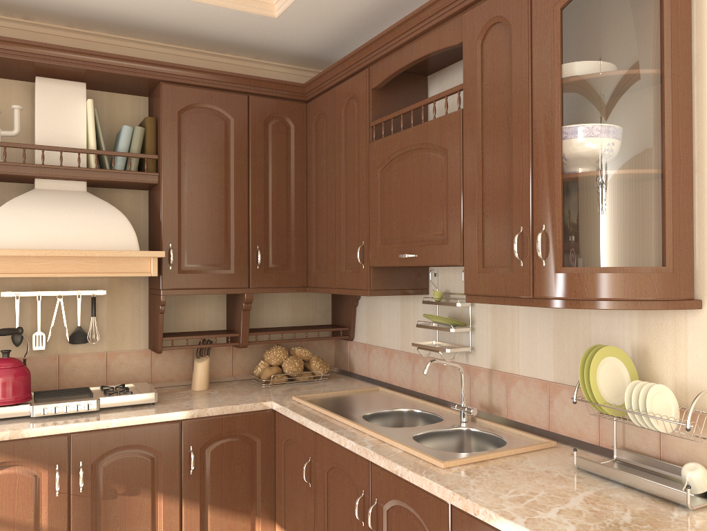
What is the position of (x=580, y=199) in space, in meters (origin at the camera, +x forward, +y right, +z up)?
(1.62, 0.60, 0.17)

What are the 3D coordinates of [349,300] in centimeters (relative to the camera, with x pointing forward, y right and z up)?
(325, -2, -18)

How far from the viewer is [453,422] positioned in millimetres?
2227

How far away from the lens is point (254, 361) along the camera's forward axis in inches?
126

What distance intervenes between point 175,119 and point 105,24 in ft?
1.73

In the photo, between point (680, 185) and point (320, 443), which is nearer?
point (680, 185)

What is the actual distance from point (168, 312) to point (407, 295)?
1.17 metres

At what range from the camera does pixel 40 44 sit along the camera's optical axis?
245 cm

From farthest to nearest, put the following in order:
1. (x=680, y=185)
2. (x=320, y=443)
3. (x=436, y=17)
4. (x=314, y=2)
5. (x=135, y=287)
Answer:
1. (x=135, y=287)
2. (x=314, y=2)
3. (x=320, y=443)
4. (x=436, y=17)
5. (x=680, y=185)

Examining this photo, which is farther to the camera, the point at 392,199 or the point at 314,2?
the point at 314,2

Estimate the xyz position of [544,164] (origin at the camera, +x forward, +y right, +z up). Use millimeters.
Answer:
(1680, 524, 276)

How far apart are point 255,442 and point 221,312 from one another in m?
0.79

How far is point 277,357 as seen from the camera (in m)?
3.03

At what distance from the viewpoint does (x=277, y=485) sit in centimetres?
260

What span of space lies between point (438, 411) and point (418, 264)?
2.04 ft

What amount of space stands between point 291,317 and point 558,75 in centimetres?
205

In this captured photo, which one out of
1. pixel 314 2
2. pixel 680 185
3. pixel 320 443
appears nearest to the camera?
pixel 680 185

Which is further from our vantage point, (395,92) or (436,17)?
(395,92)

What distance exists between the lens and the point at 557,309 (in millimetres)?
2028

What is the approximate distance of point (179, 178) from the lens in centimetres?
274

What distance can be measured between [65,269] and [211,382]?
3.19 feet

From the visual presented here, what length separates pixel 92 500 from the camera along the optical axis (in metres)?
2.28

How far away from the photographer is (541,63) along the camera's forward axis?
5.54 ft
